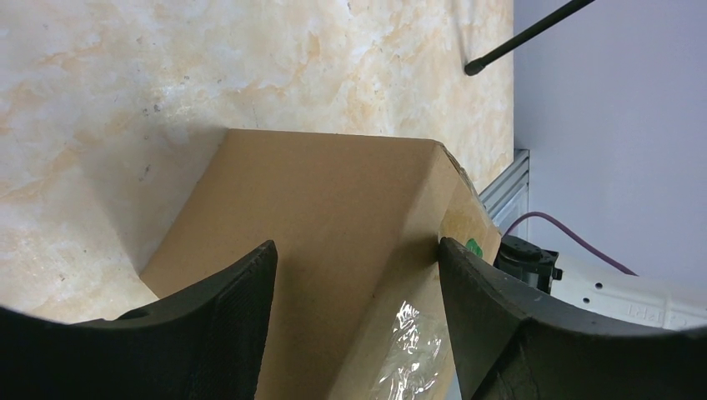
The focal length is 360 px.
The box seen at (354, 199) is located 0.8 in from the end effector's fingertips.
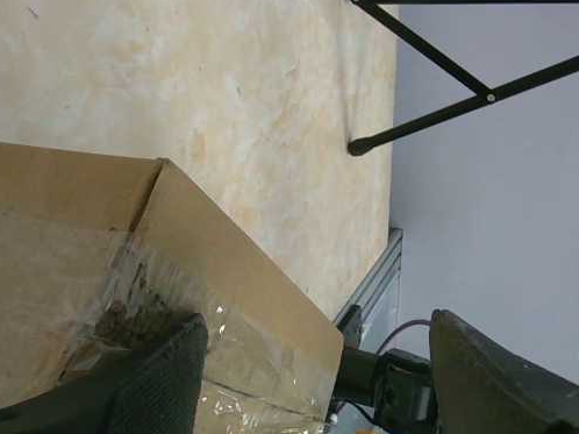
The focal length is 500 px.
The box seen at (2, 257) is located 3.3 in from the end effector's fingertips.
